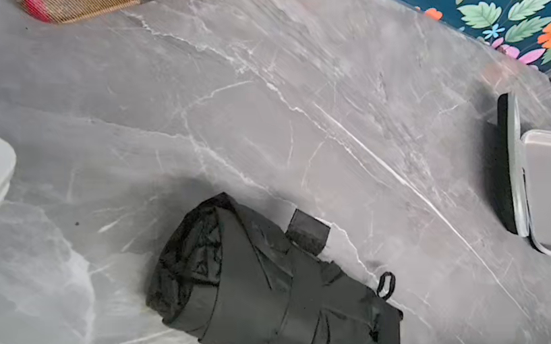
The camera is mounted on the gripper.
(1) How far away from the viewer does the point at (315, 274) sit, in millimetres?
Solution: That's 297 millimetres.
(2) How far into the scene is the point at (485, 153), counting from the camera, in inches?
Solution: Around 21.6 inches.
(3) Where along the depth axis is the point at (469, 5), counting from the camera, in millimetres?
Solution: Roughly 601 millimetres.
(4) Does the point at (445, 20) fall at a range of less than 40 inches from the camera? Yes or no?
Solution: yes
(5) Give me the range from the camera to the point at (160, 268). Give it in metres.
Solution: Looks like 0.273 metres.
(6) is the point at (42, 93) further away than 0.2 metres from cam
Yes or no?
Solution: yes
